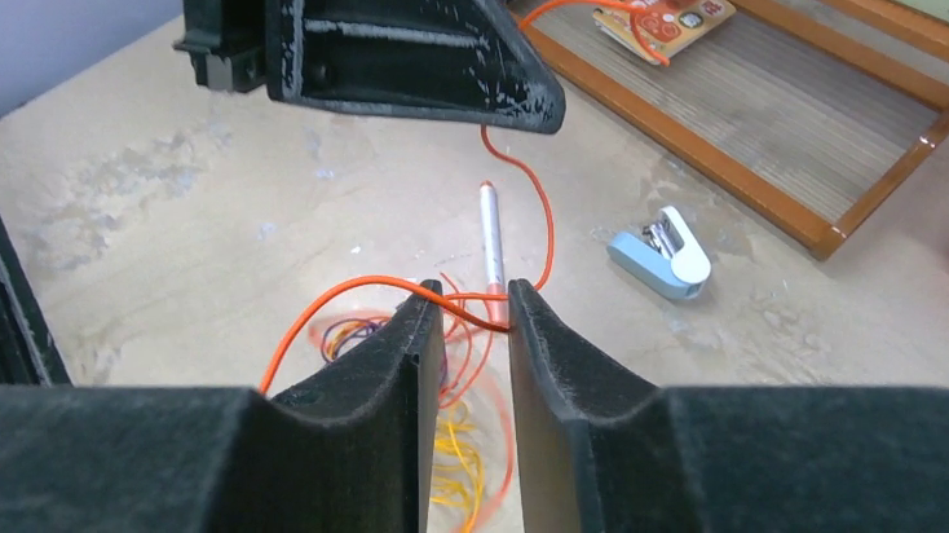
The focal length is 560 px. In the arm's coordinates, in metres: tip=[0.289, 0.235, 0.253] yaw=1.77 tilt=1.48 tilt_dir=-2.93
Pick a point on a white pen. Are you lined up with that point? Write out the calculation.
White pen: pixel (490, 236)
Spot straight below the gripper: (531, 469)
Error right in the picture ≈ -0.021 m
Error up in the picture ≈ 0.164 m
Picture right, in the arm's axes = (cos(yaw), sin(yaw)) = (cos(1.77), sin(1.77)) = (-0.198, 0.980)
Picture up, in the arm's axes = (-sin(yaw), cos(yaw)) = (-0.980, -0.198)
Move = error right · picture right + error up · picture up = -0.021 · (-0.198, 0.980) + 0.164 · (-0.980, -0.198) = (-0.157, -0.053) m
New position = tip + move = (0.289, 0.235) + (-0.157, -0.053) = (0.132, 0.182) m
Length of the move = √((-0.157)² + (-0.053)²) = 0.166 m
Lined up (within 0.02 m)? 0.166 ≥ 0.02, so no
